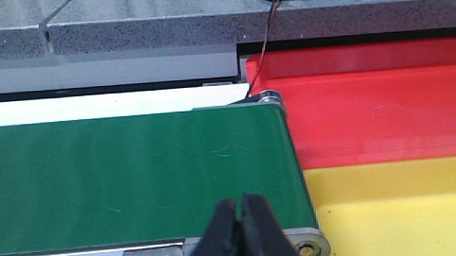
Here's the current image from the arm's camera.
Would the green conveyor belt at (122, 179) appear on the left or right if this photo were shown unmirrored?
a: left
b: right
a: left
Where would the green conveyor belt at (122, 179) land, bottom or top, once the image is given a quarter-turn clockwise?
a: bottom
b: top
b: top
